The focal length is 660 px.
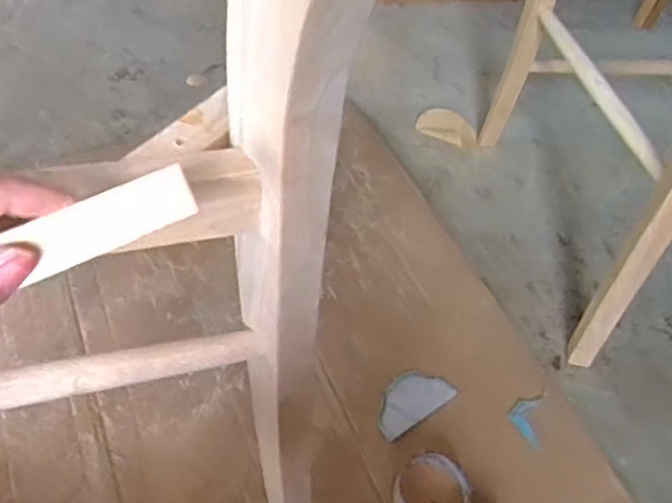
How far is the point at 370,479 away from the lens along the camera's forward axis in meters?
0.780

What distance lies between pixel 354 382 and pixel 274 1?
2.241 ft

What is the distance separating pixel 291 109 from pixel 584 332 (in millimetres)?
705

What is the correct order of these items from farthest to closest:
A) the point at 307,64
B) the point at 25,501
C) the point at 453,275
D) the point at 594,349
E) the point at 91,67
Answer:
1. the point at 91,67
2. the point at 453,275
3. the point at 594,349
4. the point at 25,501
5. the point at 307,64

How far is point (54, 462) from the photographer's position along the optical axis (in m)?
0.756

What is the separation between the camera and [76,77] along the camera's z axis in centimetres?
121.9

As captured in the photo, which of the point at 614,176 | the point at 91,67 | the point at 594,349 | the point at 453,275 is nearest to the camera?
the point at 594,349

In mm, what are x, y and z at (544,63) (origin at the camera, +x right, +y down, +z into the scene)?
(325, -292, 1021)

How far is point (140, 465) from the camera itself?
0.767 m

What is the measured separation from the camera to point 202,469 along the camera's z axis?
2.533 feet

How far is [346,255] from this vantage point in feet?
3.433

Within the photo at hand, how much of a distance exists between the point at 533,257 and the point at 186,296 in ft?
1.740

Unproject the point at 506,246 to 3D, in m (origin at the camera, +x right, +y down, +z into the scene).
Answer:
(0.271, -0.008, 1.042)

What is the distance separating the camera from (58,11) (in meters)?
1.348

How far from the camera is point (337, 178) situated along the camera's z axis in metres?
1.157

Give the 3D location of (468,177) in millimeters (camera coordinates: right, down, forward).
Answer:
(224, -125, 1116)

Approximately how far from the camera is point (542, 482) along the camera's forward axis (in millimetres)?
805

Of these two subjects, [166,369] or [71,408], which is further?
[71,408]

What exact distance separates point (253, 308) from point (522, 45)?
2.415ft

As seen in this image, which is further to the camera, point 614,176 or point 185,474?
point 614,176

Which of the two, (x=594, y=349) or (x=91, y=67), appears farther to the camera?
(x=91, y=67)

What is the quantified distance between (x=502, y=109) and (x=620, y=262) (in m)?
0.396

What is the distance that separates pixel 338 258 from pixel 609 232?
424 millimetres
